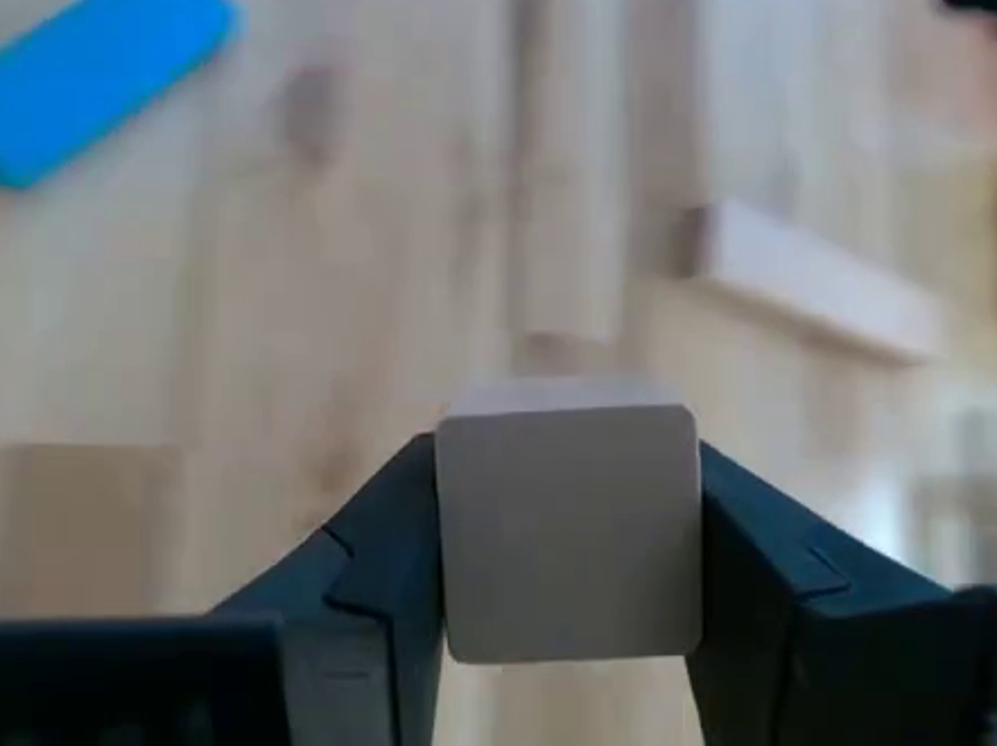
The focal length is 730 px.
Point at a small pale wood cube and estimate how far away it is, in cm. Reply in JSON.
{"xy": [568, 475], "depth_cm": 8.3}
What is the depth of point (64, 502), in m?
0.179
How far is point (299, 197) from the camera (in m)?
0.215
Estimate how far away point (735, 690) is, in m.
0.074
